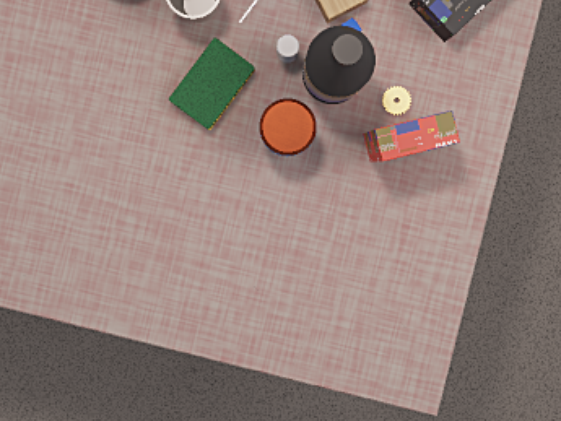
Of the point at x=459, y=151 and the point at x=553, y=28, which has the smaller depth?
The point at x=459, y=151.

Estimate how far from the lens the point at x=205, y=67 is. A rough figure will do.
5 feet.

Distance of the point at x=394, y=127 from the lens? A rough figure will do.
4 feet.

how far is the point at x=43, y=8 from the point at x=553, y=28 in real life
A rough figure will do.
4 feet.

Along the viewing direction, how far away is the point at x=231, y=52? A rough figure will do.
5 feet.

